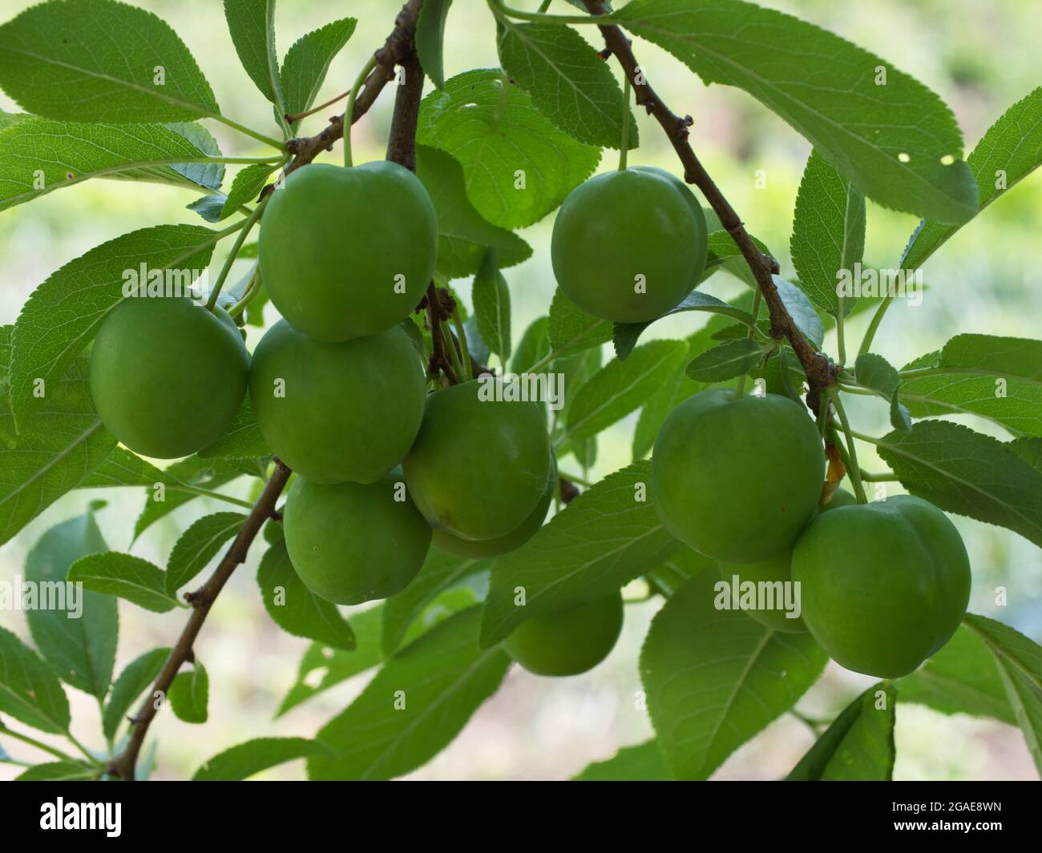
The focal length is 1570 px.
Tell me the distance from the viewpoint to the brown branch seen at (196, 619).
about 12.9 inches
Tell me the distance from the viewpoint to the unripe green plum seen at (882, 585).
about 10.3 inches
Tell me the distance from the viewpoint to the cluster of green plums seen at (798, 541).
about 10.9 inches
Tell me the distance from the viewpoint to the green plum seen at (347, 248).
about 9.8 inches
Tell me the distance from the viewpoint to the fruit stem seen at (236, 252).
about 11.0 inches
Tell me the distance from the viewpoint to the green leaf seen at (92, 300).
about 11.0 inches
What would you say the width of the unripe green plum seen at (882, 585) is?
about 1.2 inches
